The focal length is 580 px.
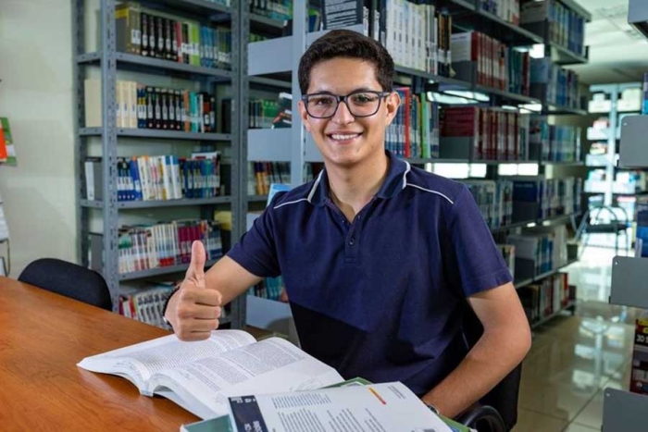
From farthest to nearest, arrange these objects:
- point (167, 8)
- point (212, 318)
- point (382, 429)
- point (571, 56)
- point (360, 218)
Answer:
point (571, 56) > point (167, 8) > point (360, 218) > point (212, 318) > point (382, 429)

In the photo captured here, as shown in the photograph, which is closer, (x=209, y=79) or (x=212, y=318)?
(x=212, y=318)

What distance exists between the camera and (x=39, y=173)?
10.1 feet

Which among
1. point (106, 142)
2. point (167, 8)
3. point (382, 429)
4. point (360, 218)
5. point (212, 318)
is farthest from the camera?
point (167, 8)

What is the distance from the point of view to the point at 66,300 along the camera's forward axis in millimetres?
1689

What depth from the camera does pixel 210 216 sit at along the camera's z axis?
154 inches

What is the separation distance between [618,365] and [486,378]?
8.93 feet

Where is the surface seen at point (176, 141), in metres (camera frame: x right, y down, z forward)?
(-0.95, -0.48, 3.72)

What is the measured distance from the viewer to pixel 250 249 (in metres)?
1.52

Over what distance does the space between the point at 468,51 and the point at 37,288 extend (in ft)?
8.49

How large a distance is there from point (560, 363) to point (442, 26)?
83.1 inches

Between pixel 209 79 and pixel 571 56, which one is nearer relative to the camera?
pixel 209 79

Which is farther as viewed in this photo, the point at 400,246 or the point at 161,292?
the point at 161,292

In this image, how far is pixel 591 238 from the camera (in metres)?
8.73

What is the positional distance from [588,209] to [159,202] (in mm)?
6996

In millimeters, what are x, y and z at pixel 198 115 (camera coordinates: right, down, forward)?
(-764, -614, 3516)

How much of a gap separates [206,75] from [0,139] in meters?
1.34

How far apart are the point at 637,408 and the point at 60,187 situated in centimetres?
290

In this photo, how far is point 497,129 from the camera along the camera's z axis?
3.62m

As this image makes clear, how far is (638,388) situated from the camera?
6.98 ft

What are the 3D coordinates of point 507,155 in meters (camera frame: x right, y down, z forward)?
(1.20, -0.39, 3.78)

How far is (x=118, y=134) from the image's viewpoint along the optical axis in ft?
10.0

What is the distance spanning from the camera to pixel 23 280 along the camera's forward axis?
6.48ft
